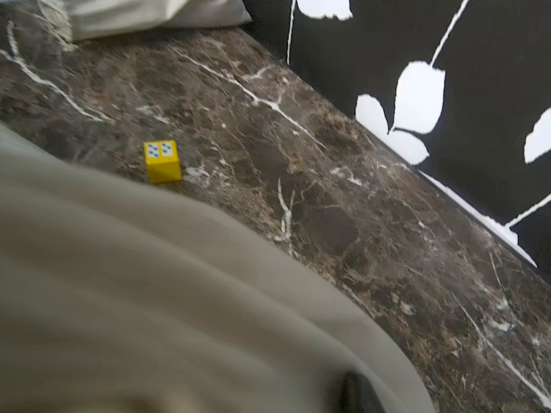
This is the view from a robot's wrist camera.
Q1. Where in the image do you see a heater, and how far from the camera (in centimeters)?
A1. No heater in view, so I can't say.

